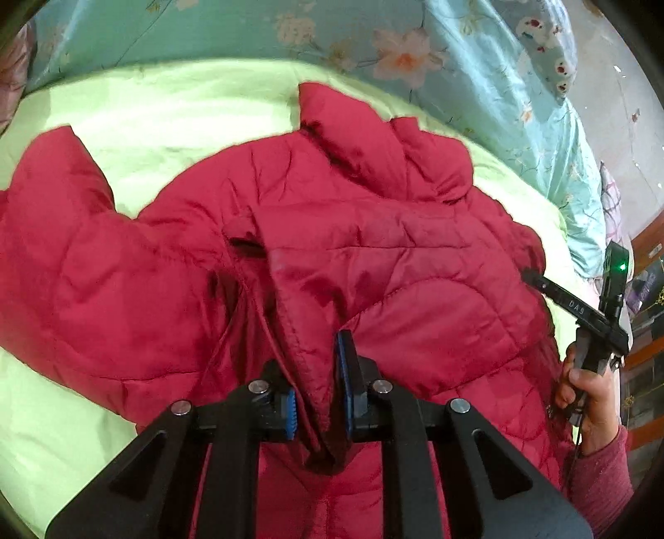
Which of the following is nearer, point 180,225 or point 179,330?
point 179,330

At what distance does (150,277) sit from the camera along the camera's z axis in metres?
0.091

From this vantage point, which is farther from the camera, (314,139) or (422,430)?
(314,139)

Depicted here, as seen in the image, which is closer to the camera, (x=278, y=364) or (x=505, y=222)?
(x=278, y=364)

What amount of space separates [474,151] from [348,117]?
309 millimetres

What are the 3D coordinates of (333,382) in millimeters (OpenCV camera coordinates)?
(4, 42, 91)

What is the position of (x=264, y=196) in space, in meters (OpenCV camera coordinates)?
(-0.043, -0.055, 0.184)

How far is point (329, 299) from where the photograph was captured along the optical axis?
130 millimetres

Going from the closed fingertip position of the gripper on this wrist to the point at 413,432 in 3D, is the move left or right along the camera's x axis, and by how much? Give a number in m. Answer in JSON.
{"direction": "right", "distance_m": 0.024}

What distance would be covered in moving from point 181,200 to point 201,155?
0.234 ft

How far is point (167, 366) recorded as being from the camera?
9.0 centimetres

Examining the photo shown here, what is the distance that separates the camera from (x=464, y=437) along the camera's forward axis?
0.050 metres

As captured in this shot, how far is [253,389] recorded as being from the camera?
72 mm

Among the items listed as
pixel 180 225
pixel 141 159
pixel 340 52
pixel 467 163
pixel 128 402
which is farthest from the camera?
pixel 467 163

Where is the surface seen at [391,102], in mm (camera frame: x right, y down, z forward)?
(102, -246, 309)

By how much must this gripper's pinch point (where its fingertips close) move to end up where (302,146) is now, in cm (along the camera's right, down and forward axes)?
(-1.9, -15.2, 9.3)

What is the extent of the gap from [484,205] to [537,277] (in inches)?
5.51

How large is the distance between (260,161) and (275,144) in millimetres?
31

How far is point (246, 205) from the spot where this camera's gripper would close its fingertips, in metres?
0.107

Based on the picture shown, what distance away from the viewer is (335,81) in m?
0.276

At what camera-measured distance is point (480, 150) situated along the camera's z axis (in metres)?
0.392

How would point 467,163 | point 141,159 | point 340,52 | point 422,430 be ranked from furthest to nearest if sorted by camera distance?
1. point 467,163
2. point 340,52
3. point 141,159
4. point 422,430

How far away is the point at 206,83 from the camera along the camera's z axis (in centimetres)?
23.2

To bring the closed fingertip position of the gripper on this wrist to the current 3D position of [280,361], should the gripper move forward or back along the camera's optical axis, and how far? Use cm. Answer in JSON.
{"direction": "back", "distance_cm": 4.2}

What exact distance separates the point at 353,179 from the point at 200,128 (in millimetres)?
166

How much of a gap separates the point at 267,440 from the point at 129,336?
0.218ft

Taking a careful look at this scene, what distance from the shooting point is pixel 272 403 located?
73mm
